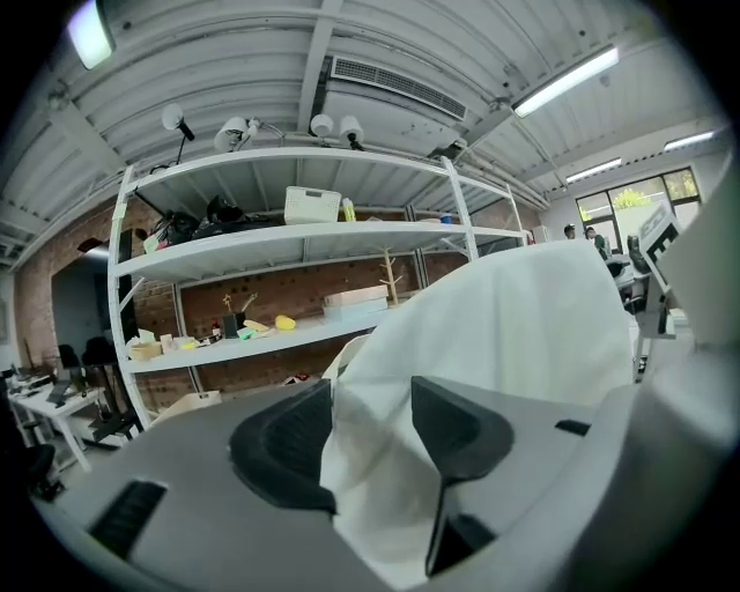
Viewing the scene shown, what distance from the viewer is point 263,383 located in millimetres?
1089

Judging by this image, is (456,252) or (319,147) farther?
(456,252)

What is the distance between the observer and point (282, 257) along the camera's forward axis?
37.88 inches

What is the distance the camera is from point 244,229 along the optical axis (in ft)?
1.90

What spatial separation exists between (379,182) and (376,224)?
0.52 m

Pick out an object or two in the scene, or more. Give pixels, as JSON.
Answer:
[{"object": "white cloth", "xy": [486, 324]}]

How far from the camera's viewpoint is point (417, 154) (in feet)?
5.17

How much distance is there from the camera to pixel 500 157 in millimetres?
1939

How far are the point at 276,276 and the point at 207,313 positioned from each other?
1.882 feet

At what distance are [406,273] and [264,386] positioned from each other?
1.50 metres

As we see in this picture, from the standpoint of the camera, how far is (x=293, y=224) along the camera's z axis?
0.68 m

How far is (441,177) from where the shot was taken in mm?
1051

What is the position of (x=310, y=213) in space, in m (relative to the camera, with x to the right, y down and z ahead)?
(-0.250, -0.344, 0.669)

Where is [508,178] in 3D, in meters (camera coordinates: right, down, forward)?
(2.078, -1.766, 1.925)

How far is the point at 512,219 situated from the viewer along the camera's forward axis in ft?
4.61

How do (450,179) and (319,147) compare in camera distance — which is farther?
(319,147)

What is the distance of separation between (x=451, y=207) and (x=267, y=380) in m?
2.33
